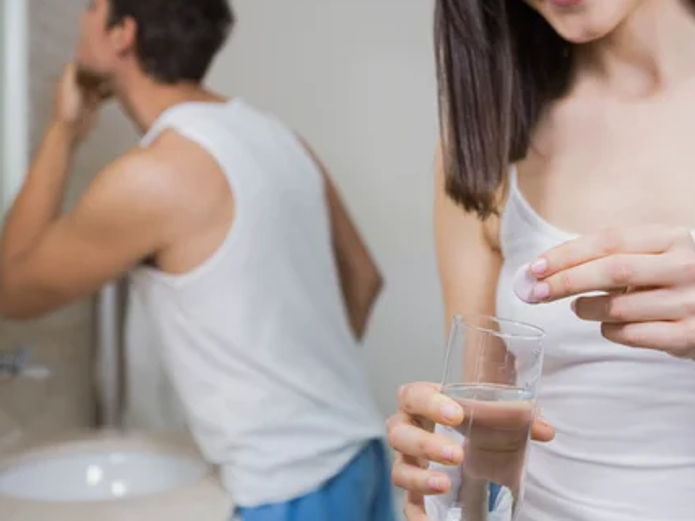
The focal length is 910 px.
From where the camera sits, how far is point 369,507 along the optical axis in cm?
145

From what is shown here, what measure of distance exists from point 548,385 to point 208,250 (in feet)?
1.97

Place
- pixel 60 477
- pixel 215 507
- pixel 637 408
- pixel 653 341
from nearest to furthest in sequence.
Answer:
1. pixel 653 341
2. pixel 637 408
3. pixel 215 507
4. pixel 60 477

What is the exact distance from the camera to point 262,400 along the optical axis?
4.22 feet

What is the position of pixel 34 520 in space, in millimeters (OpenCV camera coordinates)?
(-396, 329, 1162)

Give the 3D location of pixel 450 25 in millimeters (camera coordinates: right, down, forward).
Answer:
(103, -234, 900)

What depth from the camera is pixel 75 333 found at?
190cm

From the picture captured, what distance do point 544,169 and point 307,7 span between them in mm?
1199

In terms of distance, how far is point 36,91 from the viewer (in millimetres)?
1697

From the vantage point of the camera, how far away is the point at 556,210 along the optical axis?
0.83 m

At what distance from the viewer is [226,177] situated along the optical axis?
4.18ft

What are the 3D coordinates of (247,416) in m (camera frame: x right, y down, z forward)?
(-0.14, 0.22, 1.28)

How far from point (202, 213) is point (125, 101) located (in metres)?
0.38

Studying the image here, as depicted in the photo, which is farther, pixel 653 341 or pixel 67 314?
pixel 67 314

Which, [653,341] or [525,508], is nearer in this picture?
[653,341]

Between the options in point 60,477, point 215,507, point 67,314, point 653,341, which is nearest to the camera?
point 653,341

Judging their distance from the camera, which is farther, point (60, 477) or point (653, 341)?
point (60, 477)

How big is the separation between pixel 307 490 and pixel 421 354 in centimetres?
72

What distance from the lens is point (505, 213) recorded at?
33.4 inches

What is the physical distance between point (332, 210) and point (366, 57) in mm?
500

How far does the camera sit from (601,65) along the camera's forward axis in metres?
0.88

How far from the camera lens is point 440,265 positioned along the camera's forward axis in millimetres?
903

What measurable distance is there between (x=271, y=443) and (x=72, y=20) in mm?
1083
